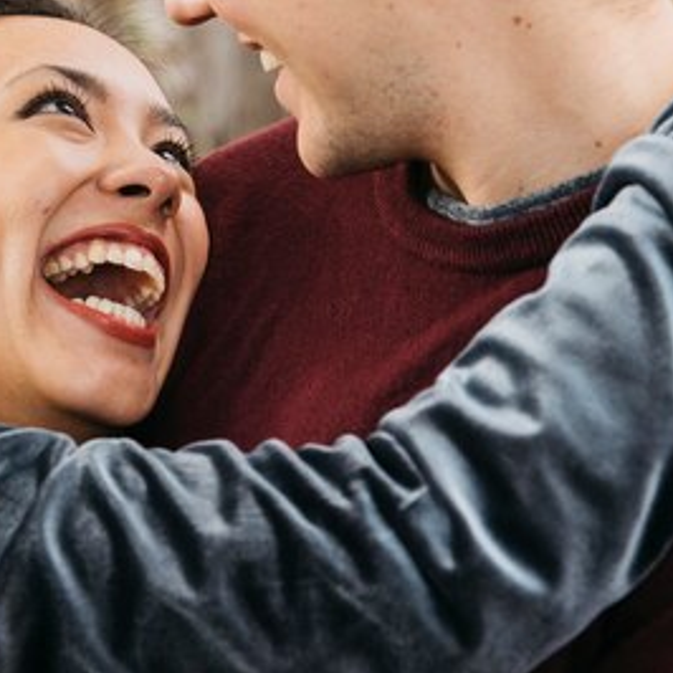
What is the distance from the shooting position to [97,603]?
1.14 meters

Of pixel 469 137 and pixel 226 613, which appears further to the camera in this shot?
pixel 469 137

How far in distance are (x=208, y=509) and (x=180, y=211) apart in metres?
0.63

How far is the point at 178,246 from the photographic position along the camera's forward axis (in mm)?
1731

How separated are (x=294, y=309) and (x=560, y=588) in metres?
0.60

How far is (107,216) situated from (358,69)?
0.31m

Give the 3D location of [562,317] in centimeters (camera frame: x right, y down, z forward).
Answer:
(16, -1, 116)

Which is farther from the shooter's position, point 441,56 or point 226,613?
point 441,56

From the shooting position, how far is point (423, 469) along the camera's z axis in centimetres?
115

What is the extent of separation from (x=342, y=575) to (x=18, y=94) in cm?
76

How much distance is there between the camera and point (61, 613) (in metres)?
1.15

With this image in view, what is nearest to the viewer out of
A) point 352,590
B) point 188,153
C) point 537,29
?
point 352,590

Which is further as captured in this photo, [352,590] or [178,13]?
[178,13]

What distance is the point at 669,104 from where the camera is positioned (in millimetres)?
1319

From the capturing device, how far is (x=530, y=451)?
3.68 ft

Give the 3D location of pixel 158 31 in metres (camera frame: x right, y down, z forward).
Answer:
(-0.44, -0.76, 4.08)

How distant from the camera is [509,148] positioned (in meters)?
1.50

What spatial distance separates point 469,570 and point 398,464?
0.10 metres

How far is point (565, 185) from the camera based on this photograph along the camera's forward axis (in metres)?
1.44

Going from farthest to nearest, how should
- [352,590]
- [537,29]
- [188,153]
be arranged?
[188,153], [537,29], [352,590]

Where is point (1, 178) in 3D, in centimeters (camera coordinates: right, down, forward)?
(-33, -16, 161)

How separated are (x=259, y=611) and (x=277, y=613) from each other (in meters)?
0.01

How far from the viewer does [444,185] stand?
1578mm
